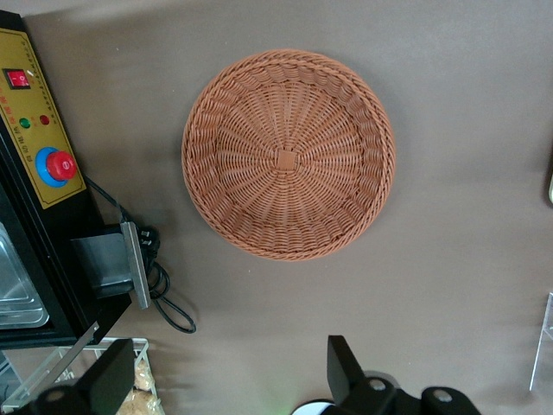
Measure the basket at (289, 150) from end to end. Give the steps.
Physical size ≈ 28.7 cm
Endpoints: (184, 136), (393, 174)
Size in pixels = √((393 - 184)² + (174 - 136)²) = 212 px
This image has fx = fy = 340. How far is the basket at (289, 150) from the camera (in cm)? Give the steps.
Depth = focal length × physical size / size in pixels = 340 × 28.7 / 212 = 46.0 cm
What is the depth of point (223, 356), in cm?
67.7
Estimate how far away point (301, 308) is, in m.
0.613
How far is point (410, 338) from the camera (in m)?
0.615
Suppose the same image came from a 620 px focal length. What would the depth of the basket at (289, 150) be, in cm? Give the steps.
Depth = focal length × physical size / size in pixels = 620 × 28.7 / 212 = 83.9 cm
